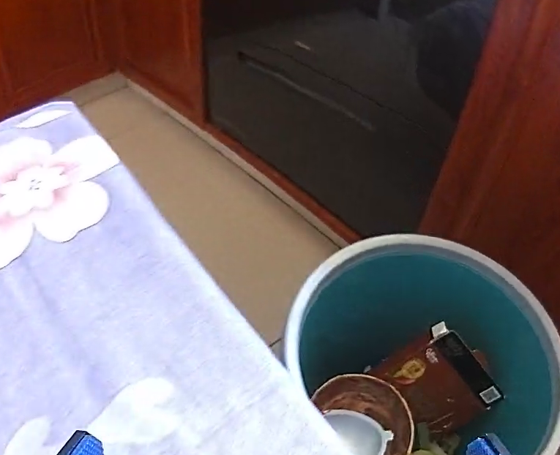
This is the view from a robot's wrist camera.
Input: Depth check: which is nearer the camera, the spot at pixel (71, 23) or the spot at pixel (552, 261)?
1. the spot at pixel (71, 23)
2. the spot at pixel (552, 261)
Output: 2. the spot at pixel (552, 261)
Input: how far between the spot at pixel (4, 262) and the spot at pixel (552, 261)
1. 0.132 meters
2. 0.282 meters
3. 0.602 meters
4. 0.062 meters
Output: 3. 0.602 meters
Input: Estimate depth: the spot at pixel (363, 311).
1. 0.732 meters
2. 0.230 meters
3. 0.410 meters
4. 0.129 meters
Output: 3. 0.410 meters
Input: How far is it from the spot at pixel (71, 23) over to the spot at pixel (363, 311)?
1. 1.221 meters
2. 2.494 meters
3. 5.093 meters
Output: 1. 1.221 meters
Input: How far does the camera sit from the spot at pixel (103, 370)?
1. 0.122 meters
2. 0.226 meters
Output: 2. 0.226 meters
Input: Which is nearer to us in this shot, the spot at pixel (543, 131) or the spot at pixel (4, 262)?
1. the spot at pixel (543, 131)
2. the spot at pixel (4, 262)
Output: 2. the spot at pixel (4, 262)
